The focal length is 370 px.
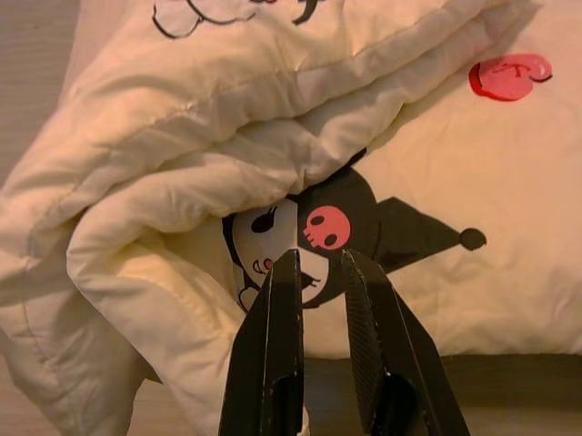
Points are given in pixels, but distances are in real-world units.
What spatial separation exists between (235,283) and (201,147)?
0.131m

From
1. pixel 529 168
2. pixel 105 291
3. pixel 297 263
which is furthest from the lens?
pixel 529 168

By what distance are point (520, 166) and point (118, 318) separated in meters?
0.324

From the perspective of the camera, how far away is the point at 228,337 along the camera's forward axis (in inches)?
8.12

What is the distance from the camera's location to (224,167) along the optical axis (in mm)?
263

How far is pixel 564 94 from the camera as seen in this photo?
33.9 cm

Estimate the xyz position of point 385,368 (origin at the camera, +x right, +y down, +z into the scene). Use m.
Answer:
(0.017, 0.028, 0.068)

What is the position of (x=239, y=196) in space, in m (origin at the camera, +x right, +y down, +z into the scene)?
(-0.037, -0.014, 0.273)

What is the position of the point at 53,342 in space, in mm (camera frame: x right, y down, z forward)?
(-135, 72, 213)

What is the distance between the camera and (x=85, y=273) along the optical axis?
0.649 feet

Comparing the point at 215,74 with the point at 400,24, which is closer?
the point at 215,74

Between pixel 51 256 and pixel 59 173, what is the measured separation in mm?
46

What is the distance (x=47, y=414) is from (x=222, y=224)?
0.563ft

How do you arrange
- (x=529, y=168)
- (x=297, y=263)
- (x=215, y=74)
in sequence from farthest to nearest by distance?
(x=529, y=168) → (x=215, y=74) → (x=297, y=263)

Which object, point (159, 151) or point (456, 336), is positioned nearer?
point (159, 151)

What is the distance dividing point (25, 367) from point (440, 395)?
238 millimetres

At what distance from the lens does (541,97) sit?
1.123 ft

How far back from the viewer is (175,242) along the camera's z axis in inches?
10.11

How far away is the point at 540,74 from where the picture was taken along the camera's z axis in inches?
13.91

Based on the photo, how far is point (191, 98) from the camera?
0.241 m

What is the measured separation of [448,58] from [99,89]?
1.013 feet

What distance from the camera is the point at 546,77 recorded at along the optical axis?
350 millimetres

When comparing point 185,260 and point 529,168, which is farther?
point 529,168
